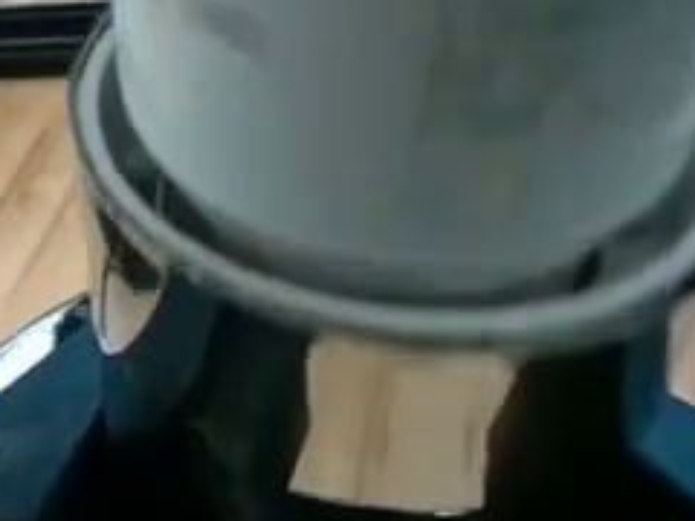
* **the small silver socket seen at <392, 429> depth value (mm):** 63
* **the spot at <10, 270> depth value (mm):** 513
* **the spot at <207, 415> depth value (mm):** 67
